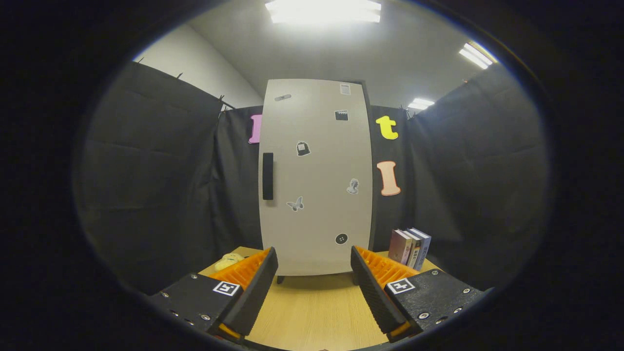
Question: What distance is there between the tall pale cabinet at (317, 175) and the dark vertical handle at (267, 176)?
Answer: 0.143 m

Question: What distance is there between the point at (219, 199) and the point at (205, 125)?
Answer: 0.762 m

Question: What distance is there between the point at (214, 120) and the point at (256, 108)?
Answer: 0.441 m

Question: What distance is there between the point at (341, 238) and the point at (372, 181)?
Answer: 0.229 m

Question: What's the camera-distance offset of the point at (411, 192) beyond the point at (341, 238)?
Answer: 0.756 m

Question: Tell me the distance from the viewpoint to the point at (372, 181).
Answer: 0.490 m

